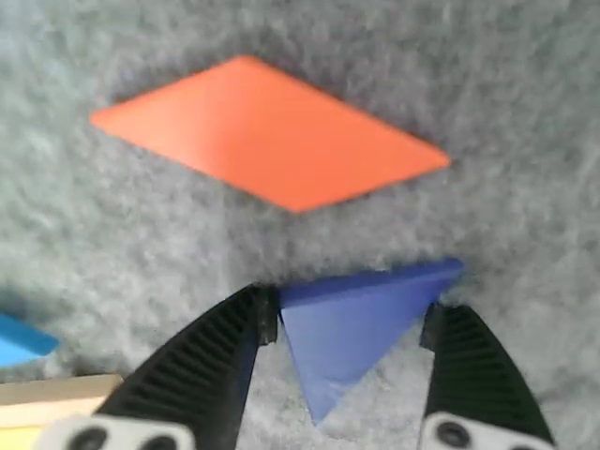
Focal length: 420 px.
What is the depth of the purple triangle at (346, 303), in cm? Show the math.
Real size ≈ 2.7 cm
Endpoints: (321, 279), (391, 346)
Size in the image = √((391 − 321)² + (346 − 279)²) = 97 px
Depth = focal length × real size ÷ size in the image = 420 × 2.7 ÷ 97 = 11.7 cm
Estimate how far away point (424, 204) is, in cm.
10.4
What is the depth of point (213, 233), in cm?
10.9
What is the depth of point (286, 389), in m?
0.14
